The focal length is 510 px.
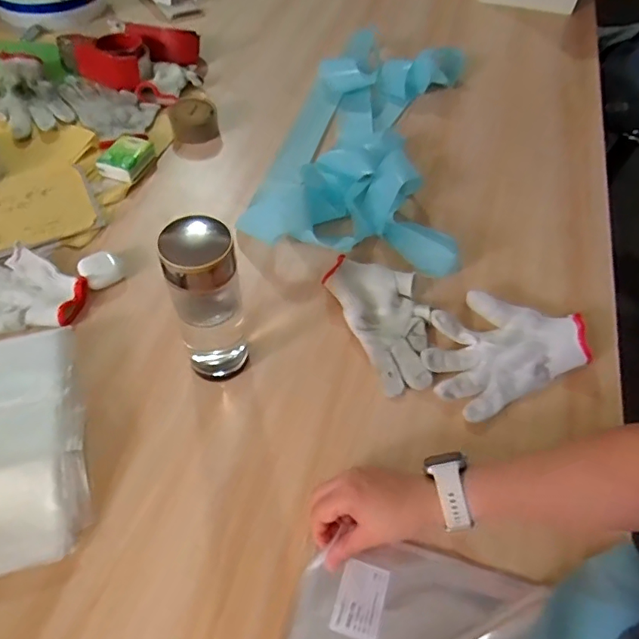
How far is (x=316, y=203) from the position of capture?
27.35 inches

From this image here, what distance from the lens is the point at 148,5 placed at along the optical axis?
104.4cm

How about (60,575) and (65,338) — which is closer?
(60,575)

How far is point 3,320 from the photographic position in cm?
58.7

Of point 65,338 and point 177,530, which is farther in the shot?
point 65,338

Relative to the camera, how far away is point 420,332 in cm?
60.2

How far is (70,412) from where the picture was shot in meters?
0.51

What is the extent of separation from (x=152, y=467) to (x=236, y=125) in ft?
1.89

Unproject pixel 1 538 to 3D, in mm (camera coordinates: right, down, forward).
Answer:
(-275, 190, 445)

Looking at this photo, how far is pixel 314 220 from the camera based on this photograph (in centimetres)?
69.2

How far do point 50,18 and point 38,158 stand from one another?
0.40 m

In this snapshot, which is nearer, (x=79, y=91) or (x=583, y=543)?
(x=583, y=543)

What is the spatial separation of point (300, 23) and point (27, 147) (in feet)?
2.04

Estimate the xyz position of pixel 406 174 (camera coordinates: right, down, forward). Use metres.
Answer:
(0.118, -0.196, 0.696)

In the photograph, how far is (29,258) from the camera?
0.62 metres

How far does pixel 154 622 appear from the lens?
434 mm

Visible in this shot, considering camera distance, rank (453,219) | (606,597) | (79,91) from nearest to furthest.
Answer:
(606,597), (453,219), (79,91)

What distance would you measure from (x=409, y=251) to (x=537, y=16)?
2.301ft

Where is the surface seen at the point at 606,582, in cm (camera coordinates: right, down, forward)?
(24.8, 22.8, 44.4)

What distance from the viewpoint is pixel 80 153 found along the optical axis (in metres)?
0.76

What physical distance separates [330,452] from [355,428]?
38mm

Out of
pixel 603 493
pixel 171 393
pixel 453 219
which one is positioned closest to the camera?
pixel 603 493

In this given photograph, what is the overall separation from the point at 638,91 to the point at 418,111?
65.4 cm
